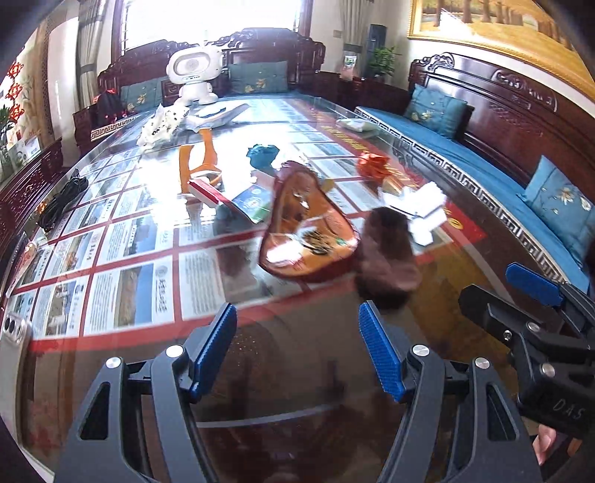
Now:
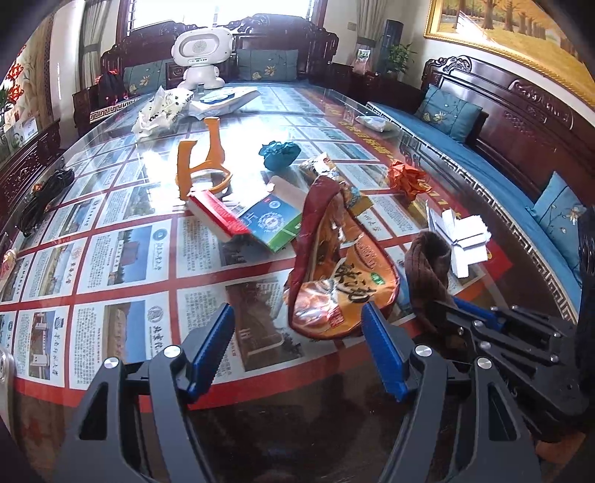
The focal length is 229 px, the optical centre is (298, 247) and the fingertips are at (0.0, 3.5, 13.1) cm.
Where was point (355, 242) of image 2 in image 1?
[325, 215]
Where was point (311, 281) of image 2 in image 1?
[277, 233]
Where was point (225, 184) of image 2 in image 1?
[218, 180]
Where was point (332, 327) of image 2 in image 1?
[295, 270]
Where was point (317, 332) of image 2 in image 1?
[282, 272]
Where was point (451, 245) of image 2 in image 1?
[410, 216]
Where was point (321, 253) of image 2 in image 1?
[285, 213]
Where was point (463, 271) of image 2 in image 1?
[425, 238]
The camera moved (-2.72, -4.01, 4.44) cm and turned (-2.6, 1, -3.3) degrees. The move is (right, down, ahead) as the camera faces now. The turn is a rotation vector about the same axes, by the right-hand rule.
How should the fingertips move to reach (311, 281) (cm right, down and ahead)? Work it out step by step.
In image 1: (277, 233)
Lens distortion: small
Without the rotation = (277, 233) rotated by (2.6, -1, 3.3) degrees = (274, 221)
Shift in y = 221 - 281 = -60 px
Pixels from centre = 221 - 247 = -26 px
Depth = (focal length · move down - pixels from centre · move ahead) / shift = (229 · (-4.01) - (-26) · 4.44) / (-60) = (-918.29 - (-115.44)) / (-60) = -802.85 / (-60) = 13.4 cm
Right of the camera = (x - centre x) · depth / focal length = (311 - 298) · 13.4 / 229 = 0.8 cm
Down from the camera = (y - centre y) · depth / focal length = (281 - 247) · 13.4 / 229 = 2.0 cm
From the fingertips = (right, down, depth) - fingertips = (0.8, 2.0, 13.4) - (0.0, 3.5, 13.1) = (0.8, -1.5, 0.3) cm
Between the fingers? maybe
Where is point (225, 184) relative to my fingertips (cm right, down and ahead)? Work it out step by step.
In image 1: (218, 180)
Lens distortion: too large to triangulate
Estimated depth ≈ 22.6 cm
Right of the camera ≈ -7.7 cm
Down from the camera ≈ -6.6 cm
From the fingertips = (right, down, depth) - fingertips = (-7.7, -6.6, 22.6) - (0.0, 3.5, 13.1) = (-7.7, -10.1, 9.5) cm
Between the fingers? no
